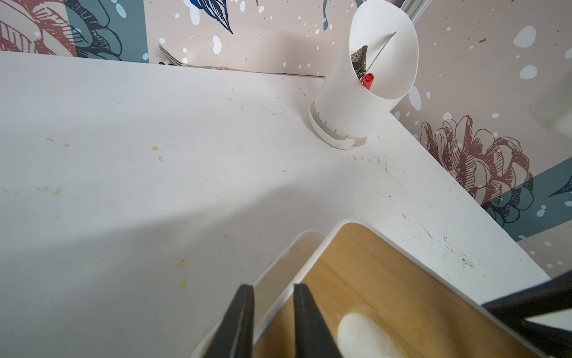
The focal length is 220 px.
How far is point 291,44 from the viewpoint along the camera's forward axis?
1.572ft

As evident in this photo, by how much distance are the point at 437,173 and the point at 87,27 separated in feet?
2.126

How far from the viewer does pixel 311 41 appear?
0.506m

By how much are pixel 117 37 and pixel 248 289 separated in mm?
387

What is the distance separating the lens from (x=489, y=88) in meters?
0.484

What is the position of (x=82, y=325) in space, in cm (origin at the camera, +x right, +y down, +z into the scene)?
(-13.3, 8.9, 14.1)

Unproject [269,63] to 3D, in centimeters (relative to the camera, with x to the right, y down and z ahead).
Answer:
(-3.7, -23.8, 47.3)

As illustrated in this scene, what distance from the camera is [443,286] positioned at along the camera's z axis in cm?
14.4

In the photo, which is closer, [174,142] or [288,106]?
[174,142]

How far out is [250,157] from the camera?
0.943 feet

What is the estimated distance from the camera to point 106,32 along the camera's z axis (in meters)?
0.287

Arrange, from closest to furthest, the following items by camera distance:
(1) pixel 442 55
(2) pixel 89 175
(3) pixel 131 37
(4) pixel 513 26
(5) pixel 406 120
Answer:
(2) pixel 89 175, (3) pixel 131 37, (4) pixel 513 26, (1) pixel 442 55, (5) pixel 406 120

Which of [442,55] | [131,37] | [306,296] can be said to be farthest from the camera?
[442,55]

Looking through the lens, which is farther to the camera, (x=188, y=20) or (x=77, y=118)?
(x=188, y=20)

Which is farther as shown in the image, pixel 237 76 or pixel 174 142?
pixel 237 76

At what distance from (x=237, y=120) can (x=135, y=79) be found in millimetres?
142

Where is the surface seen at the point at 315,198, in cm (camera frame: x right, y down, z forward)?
(3.7, 2.4, 29.4)

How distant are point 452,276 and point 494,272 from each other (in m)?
0.105

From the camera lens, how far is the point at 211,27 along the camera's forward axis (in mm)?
363

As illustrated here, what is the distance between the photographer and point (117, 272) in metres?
0.164

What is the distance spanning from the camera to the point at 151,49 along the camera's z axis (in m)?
0.331

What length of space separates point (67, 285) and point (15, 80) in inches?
8.68

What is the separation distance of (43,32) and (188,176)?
262 mm
